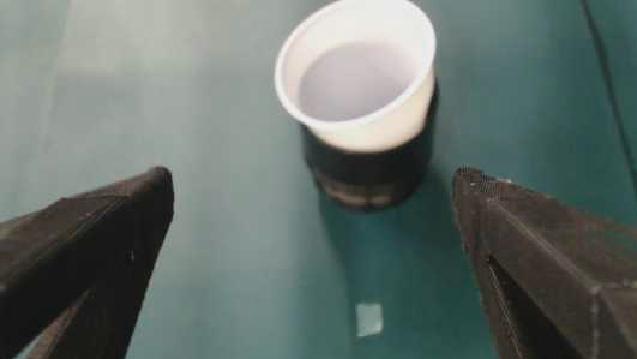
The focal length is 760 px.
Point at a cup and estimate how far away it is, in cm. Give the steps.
Location: (354, 66)
Edges: (282, 104), (436, 100)
Apparent span = sqrt((436 - 282)**2 + (104 - 100)**2) = 154 px
Actual span ~ 7.4 cm
Depth = focal length * actual span / apparent span = 760 * 7.4 / 154 = 36.5 cm
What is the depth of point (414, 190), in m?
0.408
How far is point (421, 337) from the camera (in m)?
0.366
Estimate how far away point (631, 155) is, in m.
0.415
